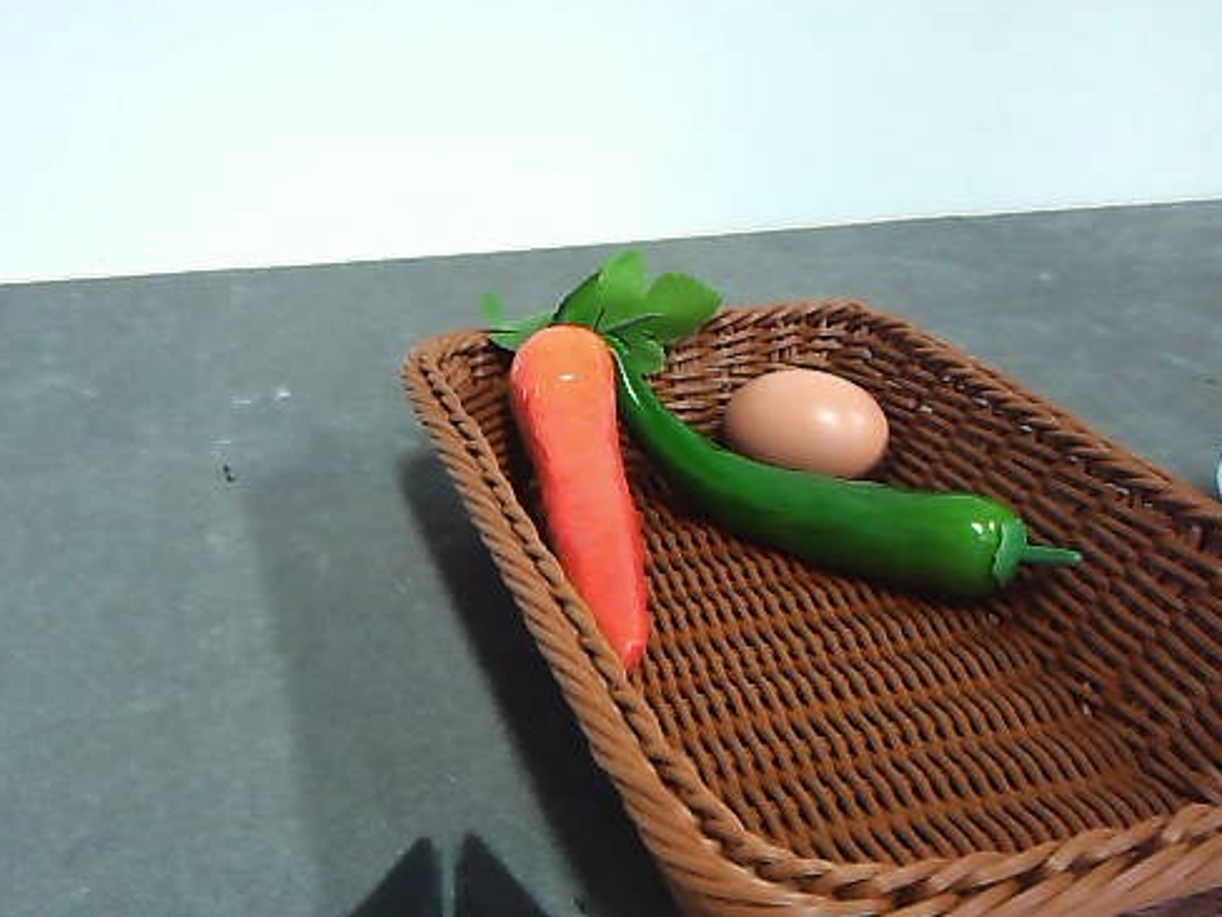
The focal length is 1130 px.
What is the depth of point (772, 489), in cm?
38.8
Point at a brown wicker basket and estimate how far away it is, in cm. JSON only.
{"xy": [895, 795], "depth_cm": 29.8}
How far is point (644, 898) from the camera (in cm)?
28.2
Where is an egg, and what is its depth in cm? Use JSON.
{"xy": [812, 419], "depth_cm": 41.6}
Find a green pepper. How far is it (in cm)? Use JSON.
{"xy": [957, 544], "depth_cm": 34.6}
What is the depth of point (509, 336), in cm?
43.5
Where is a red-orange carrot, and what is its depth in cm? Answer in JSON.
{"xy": [562, 379], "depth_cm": 39.3}
